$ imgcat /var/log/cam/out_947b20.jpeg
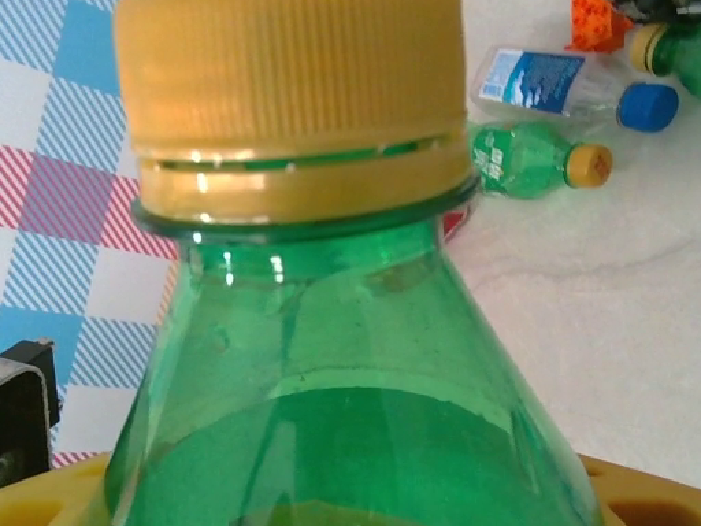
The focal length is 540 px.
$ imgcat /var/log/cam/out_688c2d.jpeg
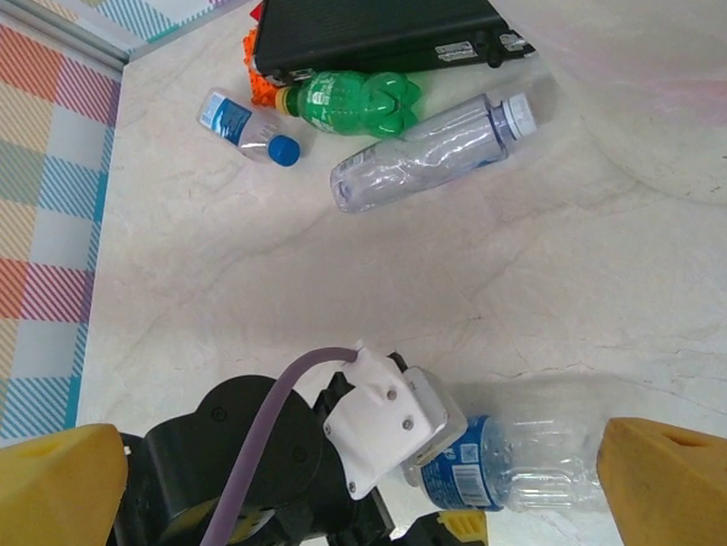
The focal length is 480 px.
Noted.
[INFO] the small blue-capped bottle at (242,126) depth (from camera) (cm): 51
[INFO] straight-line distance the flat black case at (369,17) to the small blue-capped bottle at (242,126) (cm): 18
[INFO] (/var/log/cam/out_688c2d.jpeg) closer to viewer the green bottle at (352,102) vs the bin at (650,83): bin
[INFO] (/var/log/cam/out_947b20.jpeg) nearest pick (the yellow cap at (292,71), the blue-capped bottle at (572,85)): yellow cap
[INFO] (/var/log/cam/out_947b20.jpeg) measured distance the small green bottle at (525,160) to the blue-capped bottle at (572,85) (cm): 6
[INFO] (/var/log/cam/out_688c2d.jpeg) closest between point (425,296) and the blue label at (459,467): blue label at (459,467)
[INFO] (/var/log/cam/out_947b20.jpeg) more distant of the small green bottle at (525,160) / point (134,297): point (134,297)
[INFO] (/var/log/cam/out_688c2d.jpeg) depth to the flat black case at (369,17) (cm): 43
